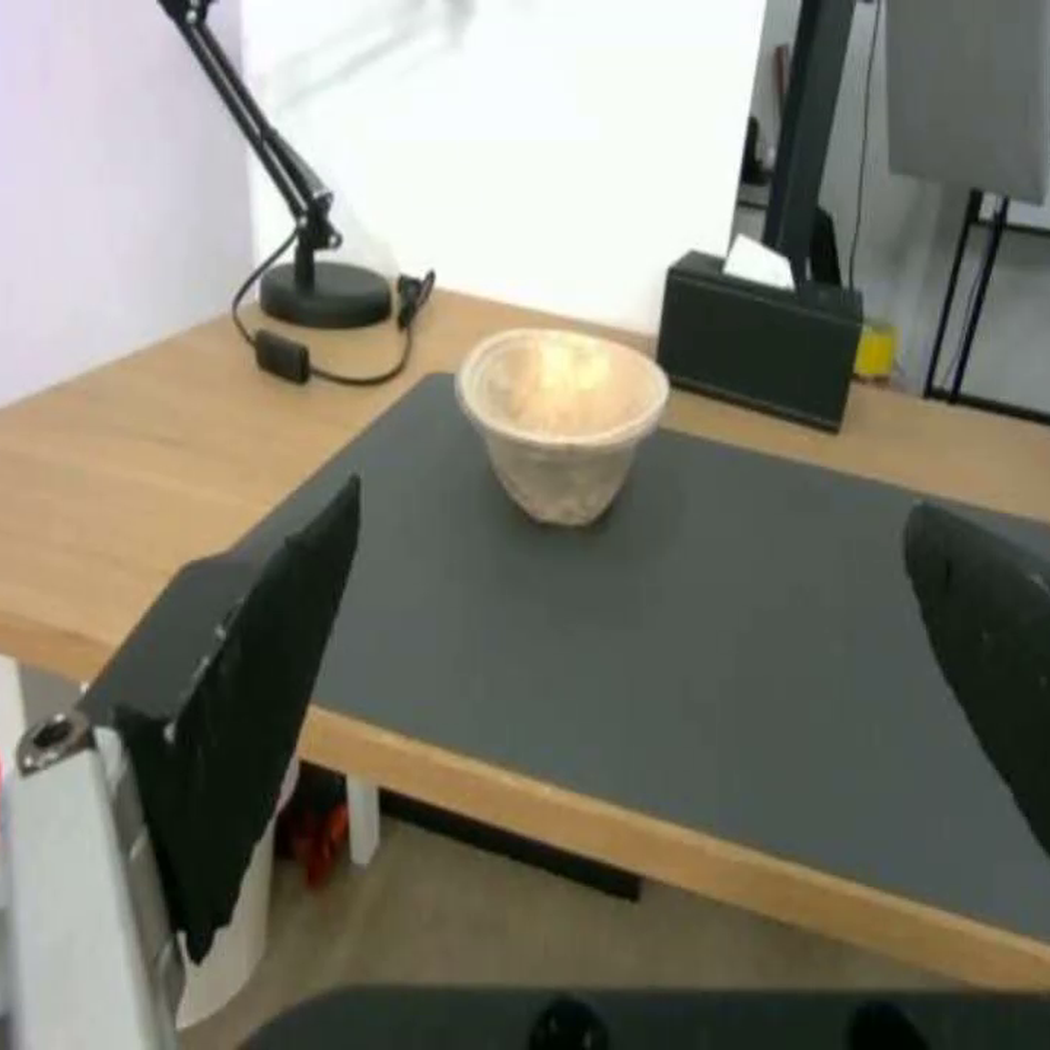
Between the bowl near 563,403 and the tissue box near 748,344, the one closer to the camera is the bowl.
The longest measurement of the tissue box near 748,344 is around 19.4 cm.
